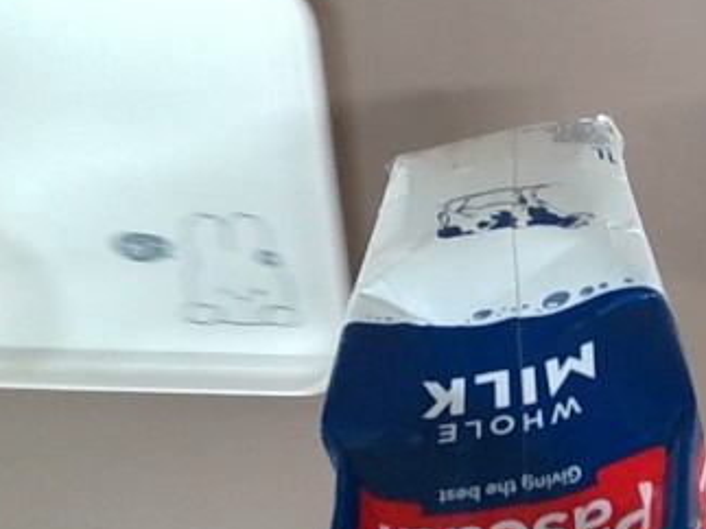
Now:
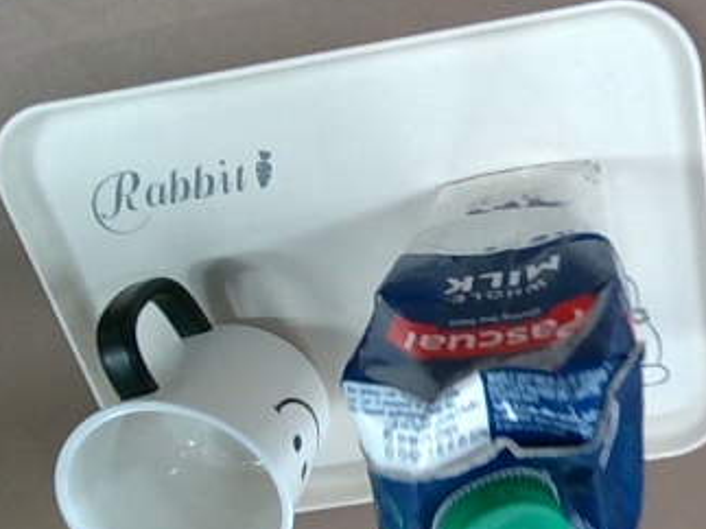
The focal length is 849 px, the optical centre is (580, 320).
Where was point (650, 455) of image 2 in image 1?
[276, 398]
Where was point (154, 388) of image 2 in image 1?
out of view
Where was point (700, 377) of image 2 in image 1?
[326, 333]
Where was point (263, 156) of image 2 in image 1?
out of view
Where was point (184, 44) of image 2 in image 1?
out of view
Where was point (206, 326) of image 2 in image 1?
out of view
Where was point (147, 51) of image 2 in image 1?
out of view
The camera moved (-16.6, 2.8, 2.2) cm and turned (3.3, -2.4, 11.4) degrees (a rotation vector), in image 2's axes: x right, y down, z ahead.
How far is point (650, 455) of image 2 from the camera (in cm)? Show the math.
Same point in image 1: (276, 398)
Lens distortion: small
With the camera's turn undone = (276, 398) rotated by (-3.3, 2.4, -11.4) degrees = (339, 501)
Shift in x = 339 - 650 = -311 px
Pixels from centre = 339 - 580 = -241 px
Depth = (focal length × move right - pixels from centre × move ahead) / shift = (849 × (-16.6) - (-241) × 2.2) / (-311) = (-14093.4 - (-530.2)) / (-311) = -13563.2 / (-311) = 43.6 cm
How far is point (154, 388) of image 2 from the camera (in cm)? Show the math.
Same point in image 1: out of view, so can't triangulate
Depth by eye ≈ 33.7 cm
